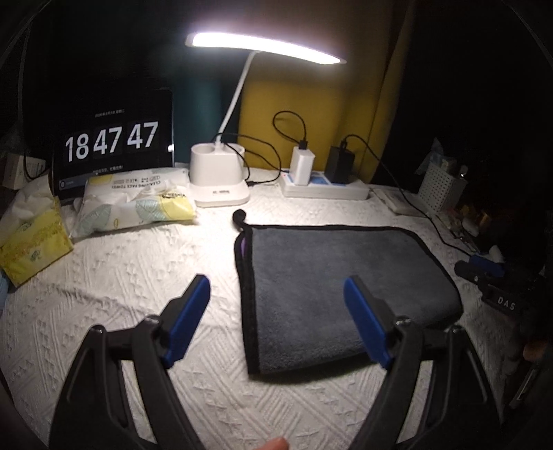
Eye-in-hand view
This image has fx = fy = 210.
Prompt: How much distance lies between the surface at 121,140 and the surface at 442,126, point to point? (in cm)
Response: roughly 74 cm

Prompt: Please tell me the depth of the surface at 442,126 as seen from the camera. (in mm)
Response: roughly 398 mm

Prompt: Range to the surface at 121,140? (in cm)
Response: roughly 27 cm

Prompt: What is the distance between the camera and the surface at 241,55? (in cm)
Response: roughly 28 cm

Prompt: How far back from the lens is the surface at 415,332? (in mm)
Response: roughly 61 mm

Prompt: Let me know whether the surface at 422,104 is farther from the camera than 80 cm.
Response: no

